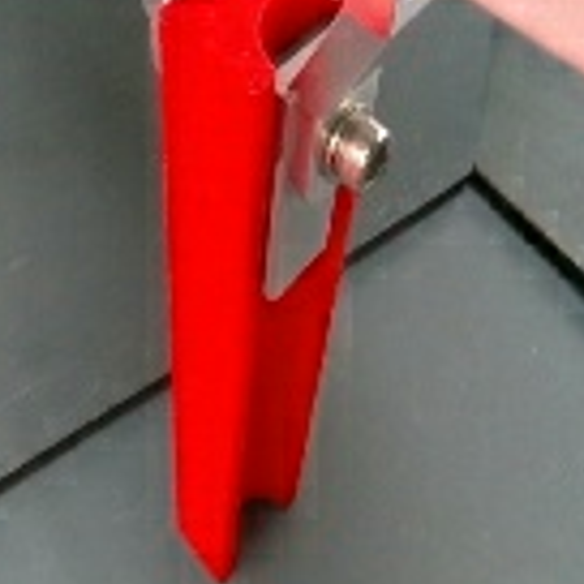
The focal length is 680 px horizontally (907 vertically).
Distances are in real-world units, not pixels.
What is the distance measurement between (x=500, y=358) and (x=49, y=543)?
183mm

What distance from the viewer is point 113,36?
24.1 cm

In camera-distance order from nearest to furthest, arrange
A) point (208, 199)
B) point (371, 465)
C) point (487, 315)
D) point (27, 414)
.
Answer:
point (208, 199)
point (27, 414)
point (371, 465)
point (487, 315)

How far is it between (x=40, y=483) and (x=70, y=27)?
122 millimetres

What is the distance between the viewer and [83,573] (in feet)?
0.706

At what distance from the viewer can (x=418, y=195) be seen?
313 millimetres

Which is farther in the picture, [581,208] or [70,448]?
[581,208]

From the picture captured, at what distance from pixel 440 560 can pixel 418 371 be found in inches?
2.42

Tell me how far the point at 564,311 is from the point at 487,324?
35 mm

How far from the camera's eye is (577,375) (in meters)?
0.281

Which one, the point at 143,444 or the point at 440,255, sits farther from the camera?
the point at 440,255

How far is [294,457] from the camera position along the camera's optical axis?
22.2 centimetres

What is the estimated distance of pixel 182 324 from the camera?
0.555ft

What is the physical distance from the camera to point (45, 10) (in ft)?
0.749

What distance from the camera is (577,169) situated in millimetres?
308

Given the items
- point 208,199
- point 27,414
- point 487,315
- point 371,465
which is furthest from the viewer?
point 487,315

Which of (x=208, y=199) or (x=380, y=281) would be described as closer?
(x=208, y=199)

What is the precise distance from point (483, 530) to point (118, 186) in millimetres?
158

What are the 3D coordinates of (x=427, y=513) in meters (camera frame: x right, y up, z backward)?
(0.047, -0.059, -0.241)

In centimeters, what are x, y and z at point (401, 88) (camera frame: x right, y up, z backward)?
(4.7, 6.6, -30.8)

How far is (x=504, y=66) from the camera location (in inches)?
13.05

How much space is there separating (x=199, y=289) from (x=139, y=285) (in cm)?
9.4

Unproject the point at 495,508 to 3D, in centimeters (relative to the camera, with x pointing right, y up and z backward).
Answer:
(7.1, -5.8, -24.5)
